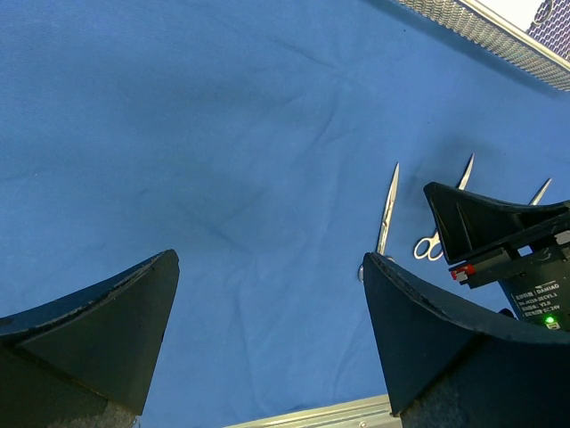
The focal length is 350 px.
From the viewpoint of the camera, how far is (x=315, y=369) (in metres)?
0.420

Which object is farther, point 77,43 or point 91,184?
point 91,184

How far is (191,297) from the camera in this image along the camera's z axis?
0.306 metres

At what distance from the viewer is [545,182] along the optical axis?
0.481 metres

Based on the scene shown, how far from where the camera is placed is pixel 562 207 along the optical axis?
0.768 feet

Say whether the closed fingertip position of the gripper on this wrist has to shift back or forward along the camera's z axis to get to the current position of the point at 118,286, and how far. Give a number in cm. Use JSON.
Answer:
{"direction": "back", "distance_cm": 4.9}

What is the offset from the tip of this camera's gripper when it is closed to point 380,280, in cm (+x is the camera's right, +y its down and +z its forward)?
(4.0, 0.5, -2.4)

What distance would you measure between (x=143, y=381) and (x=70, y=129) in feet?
0.580

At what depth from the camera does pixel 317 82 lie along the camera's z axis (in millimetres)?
280

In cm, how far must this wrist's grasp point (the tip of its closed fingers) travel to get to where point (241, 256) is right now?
16.8

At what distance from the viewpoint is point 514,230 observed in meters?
0.263

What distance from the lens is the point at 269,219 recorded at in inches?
12.24

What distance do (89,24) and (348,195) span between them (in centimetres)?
24.2

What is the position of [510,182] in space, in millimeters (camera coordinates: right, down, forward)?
(293, -46, 446)

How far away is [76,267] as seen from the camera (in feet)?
0.833

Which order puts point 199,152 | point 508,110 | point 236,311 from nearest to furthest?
point 199,152
point 236,311
point 508,110

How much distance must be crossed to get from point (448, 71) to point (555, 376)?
34.8 cm

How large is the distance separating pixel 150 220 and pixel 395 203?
9.63 inches

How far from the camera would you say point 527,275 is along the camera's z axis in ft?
0.832

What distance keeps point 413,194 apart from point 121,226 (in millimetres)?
289

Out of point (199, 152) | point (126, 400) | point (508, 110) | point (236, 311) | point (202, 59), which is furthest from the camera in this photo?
point (508, 110)

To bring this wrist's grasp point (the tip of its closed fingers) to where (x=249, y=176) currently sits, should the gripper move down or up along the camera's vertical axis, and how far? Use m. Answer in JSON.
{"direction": "up", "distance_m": 0.051}

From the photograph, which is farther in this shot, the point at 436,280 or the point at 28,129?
the point at 436,280

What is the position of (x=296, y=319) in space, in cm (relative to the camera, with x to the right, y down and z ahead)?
(1.4, 10.8, 37.4)

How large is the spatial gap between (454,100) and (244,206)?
23.9cm

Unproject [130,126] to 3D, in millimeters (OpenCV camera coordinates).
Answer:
(-103, -62, 234)

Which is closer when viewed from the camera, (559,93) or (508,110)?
(508,110)
